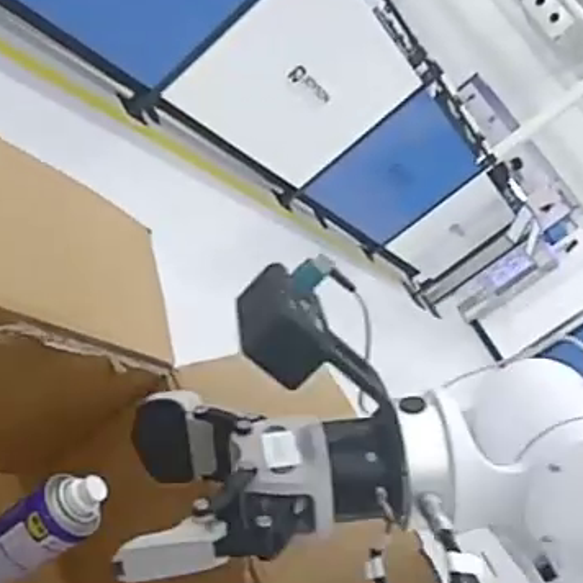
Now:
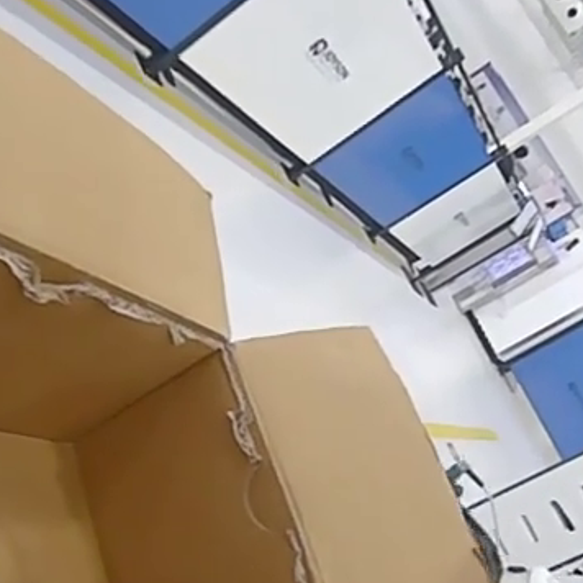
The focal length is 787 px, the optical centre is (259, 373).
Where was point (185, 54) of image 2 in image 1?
[167, 92]
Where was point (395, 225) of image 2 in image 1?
[391, 241]
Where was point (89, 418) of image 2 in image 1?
[49, 450]
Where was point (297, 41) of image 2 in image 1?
[275, 71]
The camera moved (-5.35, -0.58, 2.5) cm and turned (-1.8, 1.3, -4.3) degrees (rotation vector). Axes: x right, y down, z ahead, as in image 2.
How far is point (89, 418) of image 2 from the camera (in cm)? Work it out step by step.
Match in image 1: (49, 450)
Lens distortion: small
With the camera's turn undone = (49, 450) rotated by (1.8, -1.3, 4.3) degrees = (26, 409)
Parallax in x = 26 - 89 = -63 px
Pixels from centre = 26 - 259 = -233 px
Depth = (focal length * move right - pixels from centre * move ahead) / parallax = (787 * (-5.35) - (-233) * 2.5) / (-63) = (-4210.45 - (-582.5)) / (-63) = -3627.95 / (-63) = 57.6 cm
